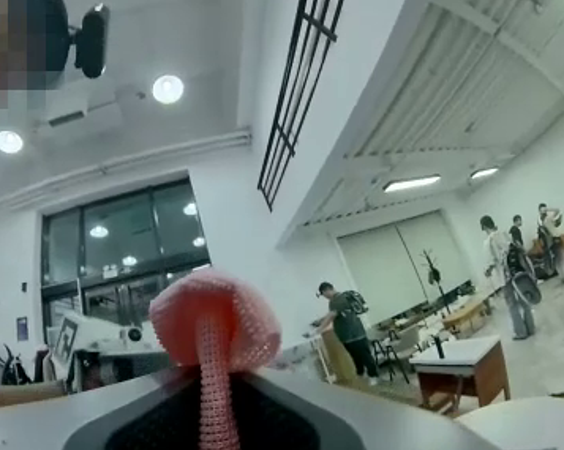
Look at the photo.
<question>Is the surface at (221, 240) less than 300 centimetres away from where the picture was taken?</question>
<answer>no</answer>
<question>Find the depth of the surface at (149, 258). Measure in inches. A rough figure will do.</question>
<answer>Somewhere near 155 inches.</answer>
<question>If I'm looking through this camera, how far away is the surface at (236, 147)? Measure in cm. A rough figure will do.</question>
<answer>The depth is 511 centimetres.</answer>
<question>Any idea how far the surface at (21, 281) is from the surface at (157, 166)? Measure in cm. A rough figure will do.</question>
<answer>Estimated: 374 centimetres.</answer>
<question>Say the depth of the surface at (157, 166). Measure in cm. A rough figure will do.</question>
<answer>Depth: 443 centimetres.</answer>
